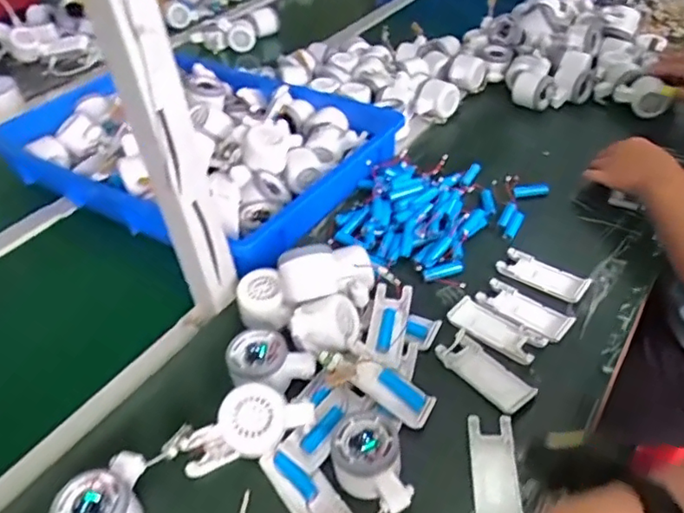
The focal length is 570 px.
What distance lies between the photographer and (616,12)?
1042 mm

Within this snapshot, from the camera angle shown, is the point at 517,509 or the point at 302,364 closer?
the point at 517,509

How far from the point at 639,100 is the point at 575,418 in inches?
25.35

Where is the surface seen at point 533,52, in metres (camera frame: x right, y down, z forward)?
(0.354, -0.378, 1.036)

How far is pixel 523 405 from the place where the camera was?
0.54 metres

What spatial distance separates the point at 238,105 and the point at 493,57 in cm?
49.6

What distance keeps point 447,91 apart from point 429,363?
54.6cm

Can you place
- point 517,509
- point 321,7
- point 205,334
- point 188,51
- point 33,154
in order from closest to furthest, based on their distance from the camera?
point 517,509 < point 205,334 < point 33,154 < point 188,51 < point 321,7

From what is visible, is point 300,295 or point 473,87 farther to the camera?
point 473,87

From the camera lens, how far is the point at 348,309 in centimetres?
59.8

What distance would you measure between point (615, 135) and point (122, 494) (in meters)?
0.88

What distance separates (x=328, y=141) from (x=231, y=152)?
0.14 meters

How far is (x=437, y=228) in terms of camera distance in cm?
76.1

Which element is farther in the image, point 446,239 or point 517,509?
point 446,239

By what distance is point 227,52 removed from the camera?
1353 millimetres

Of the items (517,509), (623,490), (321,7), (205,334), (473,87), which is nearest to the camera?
(623,490)

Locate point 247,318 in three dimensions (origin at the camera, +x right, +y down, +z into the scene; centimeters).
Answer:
(-10.4, 6.9, 64.2)

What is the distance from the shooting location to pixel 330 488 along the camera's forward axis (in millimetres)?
502

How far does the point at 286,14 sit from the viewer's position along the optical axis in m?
1.90

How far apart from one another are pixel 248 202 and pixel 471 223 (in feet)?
0.95

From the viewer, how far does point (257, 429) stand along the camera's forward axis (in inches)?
19.65

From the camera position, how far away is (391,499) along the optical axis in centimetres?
46.3

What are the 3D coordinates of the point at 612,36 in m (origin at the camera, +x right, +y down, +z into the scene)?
(0.514, -0.418, 1.054)
